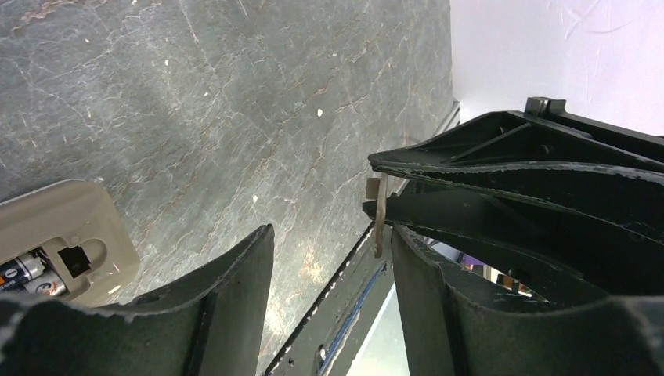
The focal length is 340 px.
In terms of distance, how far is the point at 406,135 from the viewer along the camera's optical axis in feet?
1.539

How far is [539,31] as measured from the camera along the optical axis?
585mm

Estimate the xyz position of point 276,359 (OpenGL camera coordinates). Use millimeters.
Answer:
(-47, -134, -263)

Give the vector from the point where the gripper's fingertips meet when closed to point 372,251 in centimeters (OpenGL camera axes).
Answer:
(4.4, -5.5, -24.9)

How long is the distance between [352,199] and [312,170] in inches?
3.17

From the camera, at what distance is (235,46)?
20.0 centimetres

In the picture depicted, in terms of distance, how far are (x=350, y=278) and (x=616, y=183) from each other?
273mm

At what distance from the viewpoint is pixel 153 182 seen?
6.51 inches

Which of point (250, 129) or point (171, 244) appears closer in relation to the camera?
point (171, 244)

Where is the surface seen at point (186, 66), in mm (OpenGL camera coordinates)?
(-78, 63, -174)

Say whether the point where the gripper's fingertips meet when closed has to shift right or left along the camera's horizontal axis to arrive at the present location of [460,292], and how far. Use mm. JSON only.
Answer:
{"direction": "right", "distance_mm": 30}

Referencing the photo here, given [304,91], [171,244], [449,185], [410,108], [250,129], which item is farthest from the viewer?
[410,108]

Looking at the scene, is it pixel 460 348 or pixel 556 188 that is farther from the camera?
pixel 556 188

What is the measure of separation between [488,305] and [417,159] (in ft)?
0.347

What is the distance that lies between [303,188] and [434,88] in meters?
0.387

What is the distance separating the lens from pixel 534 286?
149 mm

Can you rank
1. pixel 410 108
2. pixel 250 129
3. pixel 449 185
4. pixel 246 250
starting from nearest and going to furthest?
pixel 246 250 → pixel 449 185 → pixel 250 129 → pixel 410 108

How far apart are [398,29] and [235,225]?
323mm

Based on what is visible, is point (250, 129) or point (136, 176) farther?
point (250, 129)

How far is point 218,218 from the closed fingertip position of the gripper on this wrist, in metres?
0.087

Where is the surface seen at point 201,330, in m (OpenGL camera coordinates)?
(-0.028, -0.029, -0.068)

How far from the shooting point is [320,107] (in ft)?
0.927

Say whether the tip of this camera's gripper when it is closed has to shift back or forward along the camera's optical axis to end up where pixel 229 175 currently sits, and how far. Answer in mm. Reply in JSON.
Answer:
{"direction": "forward", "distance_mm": 56}

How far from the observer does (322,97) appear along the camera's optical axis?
0.284 meters

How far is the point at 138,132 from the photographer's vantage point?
15.7cm

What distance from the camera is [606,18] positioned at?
537mm

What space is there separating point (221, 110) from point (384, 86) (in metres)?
0.238
